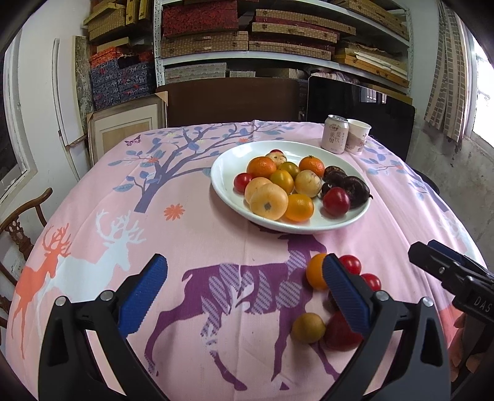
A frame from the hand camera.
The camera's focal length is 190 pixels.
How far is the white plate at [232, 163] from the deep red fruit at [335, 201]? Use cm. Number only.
18.6

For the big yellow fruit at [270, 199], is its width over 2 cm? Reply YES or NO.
YES

